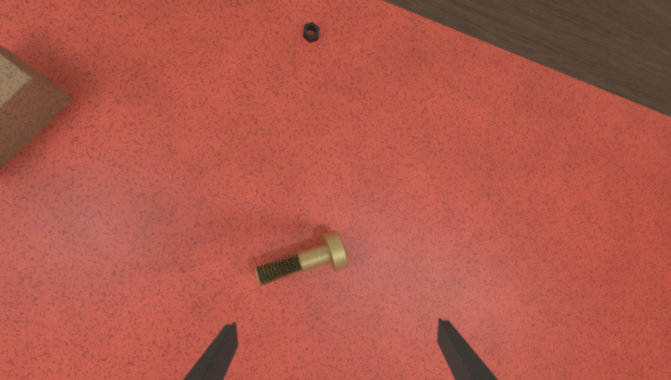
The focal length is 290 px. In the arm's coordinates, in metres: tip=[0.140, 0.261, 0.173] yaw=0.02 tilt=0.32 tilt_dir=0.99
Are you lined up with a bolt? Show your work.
Bolt: at (307, 260)
Where the gripper would land: (308, 266)
Offset right in the picture ≈ -0.004 m
Offset up in the picture ≈ 0.012 m
Picture right, in the arm's axes = (cos(yaw), sin(yaw)) = (cos(0.02), sin(0.02)) = (1.000, 0.020)
Picture up, in the arm's axes = (-sin(yaw), cos(yaw)) = (-0.020, 1.000)
Move = offset right · picture right + offset up · picture up = -0.004 · (1.000, 0.020) + 0.012 · (-0.020, 1.000) = (-0.004, 0.012) m
New position = tip + move = (0.140, 0.261) + (-0.004, 0.012) = (0.136, 0.273) m
Length of the move = √((-0.004)² + 0.012²) = 0.013 m
Lined up (within 0.02 m)? 0.013 < 0.02, so yes
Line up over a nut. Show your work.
Nut: at (313, 28)
Where the gripper would land: (308, 266)
Offset right in the picture ≈ 0.008 m
Offset up in the picture ≈ 0.246 m
Picture right, in the arm's axes = (cos(yaw), sin(yaw)) = (cos(0.02), sin(0.02)) = (1.000, 0.020)
Picture up, in the arm's axes = (-sin(yaw), cos(yaw)) = (-0.020, 1.000)
Move = offset right · picture right + offset up · picture up = 0.008 · (1.000, 0.020) + 0.246 · (-0.020, 1.000) = (0.003, 0.246) m
New position = tip + move = (0.140, 0.261) + (0.003, 0.246) = (0.143, 0.507) m
Length of the move = √(0.003² + 0.246²) = 0.246 m
Lined up before moving (within 0.02 m)? 0.246 ≥ 0.02, so no
